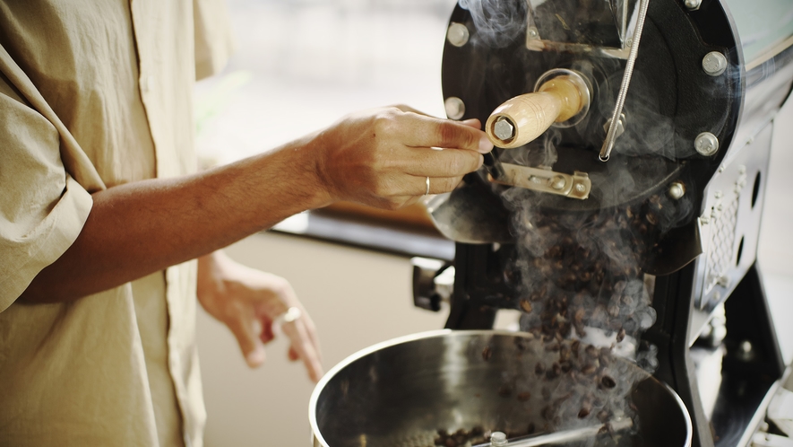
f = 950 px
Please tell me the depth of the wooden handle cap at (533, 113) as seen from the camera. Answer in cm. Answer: Approximately 73.9 cm.
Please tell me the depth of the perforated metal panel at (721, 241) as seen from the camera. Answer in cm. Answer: Approximately 93.1 cm.
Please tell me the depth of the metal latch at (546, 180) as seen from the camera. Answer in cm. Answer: Approximately 84.9 cm.
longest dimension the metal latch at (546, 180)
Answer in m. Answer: Approximately 0.093 m.
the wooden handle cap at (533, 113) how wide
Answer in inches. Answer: Approximately 1.3 in.
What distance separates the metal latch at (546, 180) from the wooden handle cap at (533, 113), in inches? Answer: Approximately 4.8 in.
